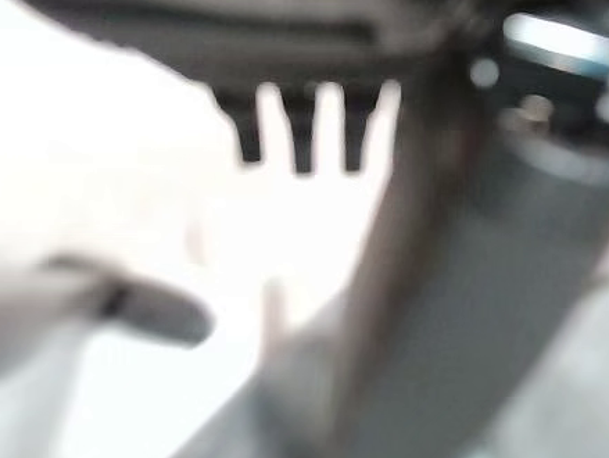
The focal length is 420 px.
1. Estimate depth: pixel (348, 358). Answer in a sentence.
The z-distance from the camera to pixel (348, 358) is 82mm.
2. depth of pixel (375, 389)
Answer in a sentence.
The camera sees pixel (375, 389) at a depth of 76mm.
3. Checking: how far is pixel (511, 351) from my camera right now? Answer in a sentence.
The distance from the camera to pixel (511, 351) is 56mm.
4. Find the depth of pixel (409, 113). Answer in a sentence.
Pixel (409, 113) sits 57mm from the camera.
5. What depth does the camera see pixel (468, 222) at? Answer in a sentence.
Measured from the camera, pixel (468, 222) is 44mm away.
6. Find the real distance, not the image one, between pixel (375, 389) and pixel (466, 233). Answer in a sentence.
Going straight from pixel (375, 389) to pixel (466, 233) covers 42mm.
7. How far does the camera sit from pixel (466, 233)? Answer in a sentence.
Along the camera's viewing axis, pixel (466, 233) is 45mm out.
